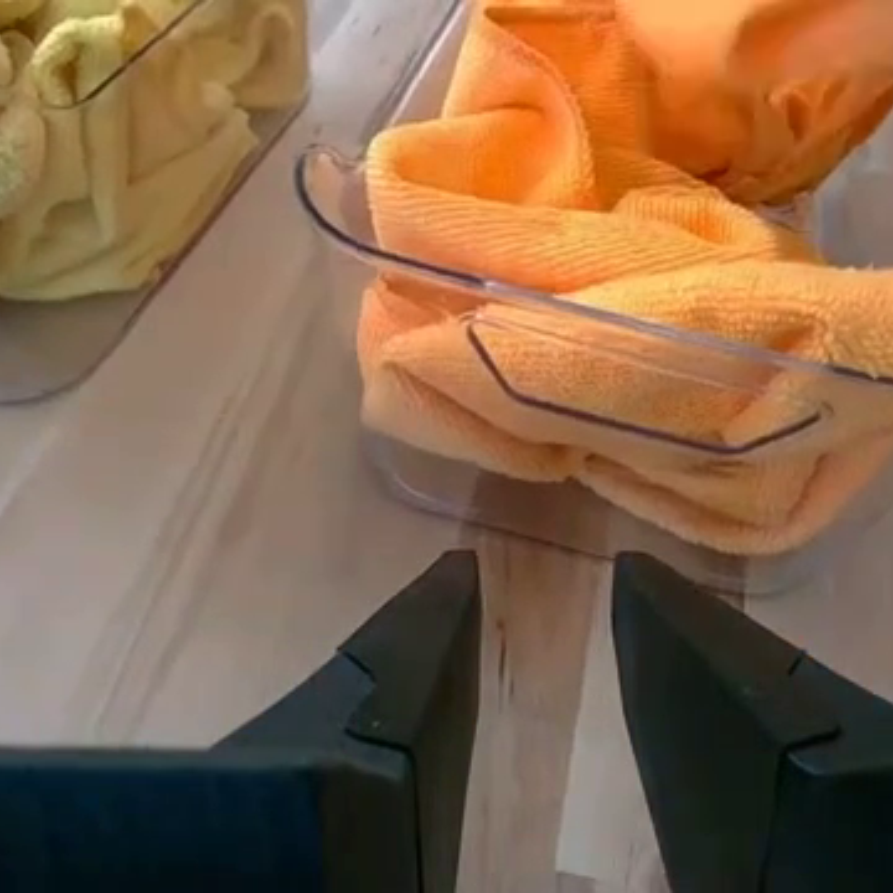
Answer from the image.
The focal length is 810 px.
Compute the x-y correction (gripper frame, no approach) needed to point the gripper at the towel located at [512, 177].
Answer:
0.1 inches to the left; 2.0 inches up
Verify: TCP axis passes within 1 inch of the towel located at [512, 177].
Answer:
No
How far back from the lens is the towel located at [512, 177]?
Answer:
8.5 inches
